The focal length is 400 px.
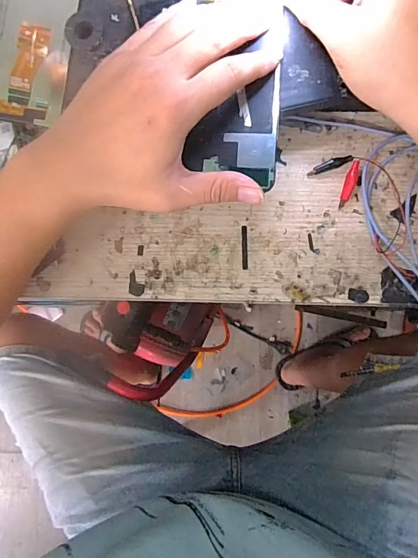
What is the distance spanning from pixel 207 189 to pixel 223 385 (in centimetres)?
85.8

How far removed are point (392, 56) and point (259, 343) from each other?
2.879 ft

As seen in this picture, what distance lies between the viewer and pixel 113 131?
266 mm

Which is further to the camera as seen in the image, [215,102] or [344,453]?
[344,453]

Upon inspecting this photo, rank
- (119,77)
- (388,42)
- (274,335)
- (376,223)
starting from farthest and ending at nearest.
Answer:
(274,335) > (376,223) > (119,77) > (388,42)

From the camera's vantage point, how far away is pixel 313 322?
1.06 meters

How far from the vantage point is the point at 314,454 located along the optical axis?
0.55 m

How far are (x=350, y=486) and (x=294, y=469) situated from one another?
72mm

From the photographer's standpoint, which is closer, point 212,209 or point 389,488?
point 212,209

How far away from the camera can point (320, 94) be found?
11.84 inches

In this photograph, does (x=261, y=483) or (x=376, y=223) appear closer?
(x=376, y=223)

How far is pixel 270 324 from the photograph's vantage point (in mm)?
1064

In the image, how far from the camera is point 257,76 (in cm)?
28.1

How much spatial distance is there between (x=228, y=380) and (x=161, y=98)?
89.7 centimetres

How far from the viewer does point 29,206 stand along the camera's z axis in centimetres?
27.8

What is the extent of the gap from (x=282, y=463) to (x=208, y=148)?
444 mm

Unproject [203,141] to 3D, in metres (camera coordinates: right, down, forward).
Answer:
(-0.004, -0.103, 0.299)

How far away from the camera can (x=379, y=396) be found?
561 millimetres

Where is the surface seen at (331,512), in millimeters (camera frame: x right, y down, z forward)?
(156, 297, 509)

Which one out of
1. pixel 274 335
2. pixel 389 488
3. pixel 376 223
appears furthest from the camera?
pixel 274 335

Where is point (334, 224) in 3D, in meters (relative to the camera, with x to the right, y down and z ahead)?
(0.103, -0.045, 0.329)

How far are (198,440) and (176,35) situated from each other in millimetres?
509

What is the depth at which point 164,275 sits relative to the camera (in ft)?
1.11
